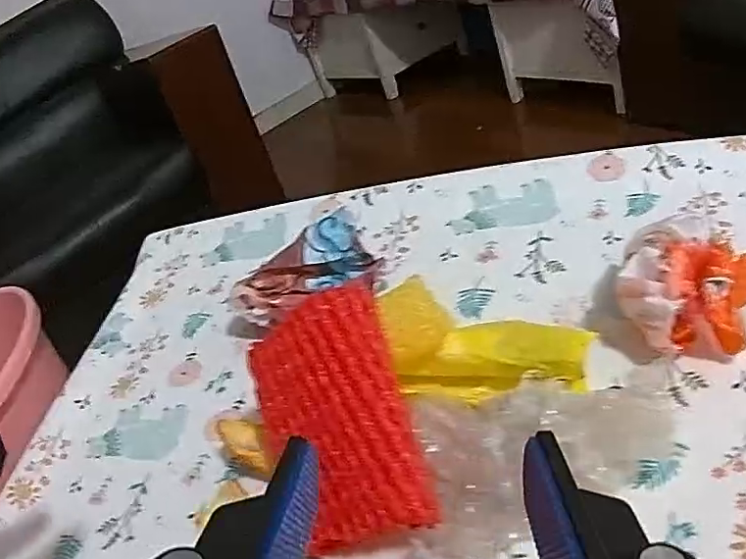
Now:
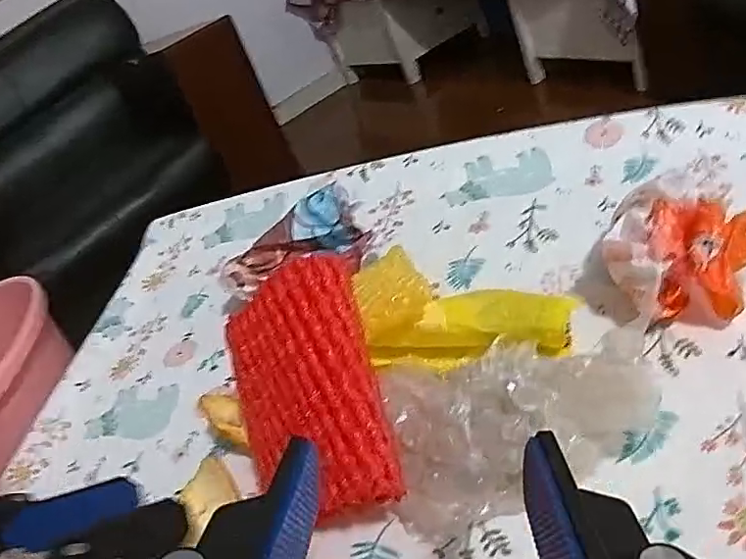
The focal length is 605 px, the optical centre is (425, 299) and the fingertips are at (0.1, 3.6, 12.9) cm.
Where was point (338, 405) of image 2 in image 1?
[372, 436]
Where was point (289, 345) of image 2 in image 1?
[321, 376]
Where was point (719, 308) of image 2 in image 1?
[725, 343]
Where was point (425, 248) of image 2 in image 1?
[435, 276]
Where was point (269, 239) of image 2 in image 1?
[279, 263]
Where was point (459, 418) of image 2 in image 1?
[491, 449]
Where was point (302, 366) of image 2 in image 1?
[333, 396]
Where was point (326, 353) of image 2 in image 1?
[359, 385]
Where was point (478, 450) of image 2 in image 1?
[510, 479]
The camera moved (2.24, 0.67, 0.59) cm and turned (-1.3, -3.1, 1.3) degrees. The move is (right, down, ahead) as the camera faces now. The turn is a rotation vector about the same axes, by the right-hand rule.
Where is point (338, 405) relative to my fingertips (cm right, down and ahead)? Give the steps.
Same point in image 1: (372, 436)
Lens distortion: small
Without the rotation = (372, 436) rotated by (1.3, 3.1, -1.3) degrees = (408, 422)
Shift in x = 408 - 338 = 70 px
Pixels from centre = 408 - 425 = -17 px
Depth = (focal length × move right - pixels from centre × move ahead) / shift = (605 × 2.24 - (-17) × 0.59) / 70 = (1355.2 - (-10.03)) / 70 = 1365.23 / 70 = 19.5 cm
Right of the camera = (x - centre x) × depth / focal length = (338 - 425) × 19.5 / 605 = -2.8 cm
Down from the camera = (y - centre y) × depth / focal length = (405 - 299) × 19.5 / 605 = 3.4 cm
From the fingertips = (right, down, depth) - fingertips = (-2.8, 3.4, 19.5) - (0.1, 3.6, 12.9) = (-2.9, -0.2, 6.6) cm
If I closed now, would that point be between the fingertips? no
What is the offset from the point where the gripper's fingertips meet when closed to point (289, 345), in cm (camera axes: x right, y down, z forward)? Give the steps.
Same point in image 1: (321, 376)
Lens distortion: small
Without the rotation = (321, 376) rotated by (1.3, 3.1, -1.3) degrees = (356, 363)
Shift in x = 356 - 289 = 67 px
Pixels from centre = 356 - 425 = -69 px
Depth = (focal length × move right - pixels from centre × move ahead) / shift = (605 × 2.24 - (-69) × 0.59) / 67 = (1355.2 - (-40.71)) / 67 = 1395.91 / 67 = 20.8 cm
Right of the camera = (x - centre x) × depth / focal length = (289 - 425) × 20.8 / 605 = -4.7 cm
Down from the camera = (y - centre y) × depth / focal length = (345 - 299) × 20.8 / 605 = 1.6 cm
From the fingertips = (right, down, depth) - fingertips = (-4.7, 1.6, 20.8) - (0.1, 3.6, 12.9) = (-4.8, -2.0, 7.9) cm
If I closed now, would that point be between the fingertips? no
